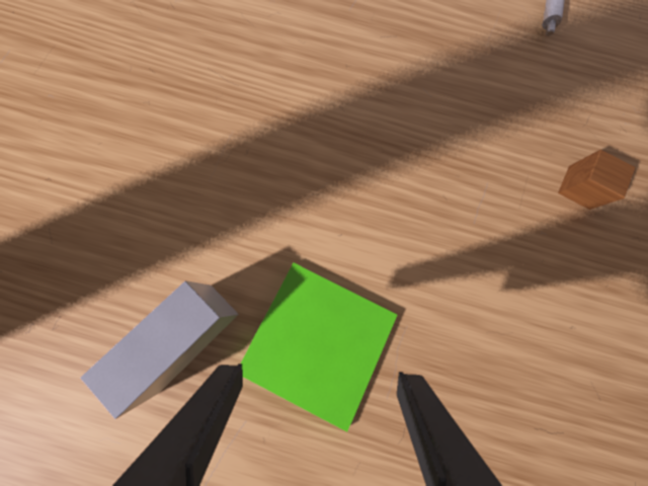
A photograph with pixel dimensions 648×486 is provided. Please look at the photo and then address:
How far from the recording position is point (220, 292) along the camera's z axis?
18.3 centimetres

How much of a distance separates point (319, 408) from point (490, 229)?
16.1 centimetres

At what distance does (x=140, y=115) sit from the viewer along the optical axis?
0.671ft

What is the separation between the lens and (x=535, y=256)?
0.197m

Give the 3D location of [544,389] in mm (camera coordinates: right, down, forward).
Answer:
(137, 91, 180)

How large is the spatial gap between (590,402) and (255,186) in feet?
0.831

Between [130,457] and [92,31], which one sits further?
[92,31]

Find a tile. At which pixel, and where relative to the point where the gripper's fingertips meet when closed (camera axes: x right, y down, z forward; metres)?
(318, 346), offset (-0.002, 0.009, 0.060)

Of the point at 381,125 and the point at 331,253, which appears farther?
the point at 381,125

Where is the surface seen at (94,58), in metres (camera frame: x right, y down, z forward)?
(-0.168, -0.136, 0.212)

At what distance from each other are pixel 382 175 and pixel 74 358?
0.224m

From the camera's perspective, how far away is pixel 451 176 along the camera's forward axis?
206 millimetres

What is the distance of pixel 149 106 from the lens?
206mm

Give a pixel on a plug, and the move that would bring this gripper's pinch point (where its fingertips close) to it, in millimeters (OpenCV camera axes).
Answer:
(553, 15), offset (180, -230, 111)

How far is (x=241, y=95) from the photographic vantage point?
211 millimetres

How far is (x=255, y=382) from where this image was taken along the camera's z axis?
0.168m

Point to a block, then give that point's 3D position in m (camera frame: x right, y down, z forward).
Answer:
(158, 347), at (-0.080, 0.050, 0.139)

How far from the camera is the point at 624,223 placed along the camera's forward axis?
0.671ft

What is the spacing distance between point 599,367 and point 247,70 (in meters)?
0.313
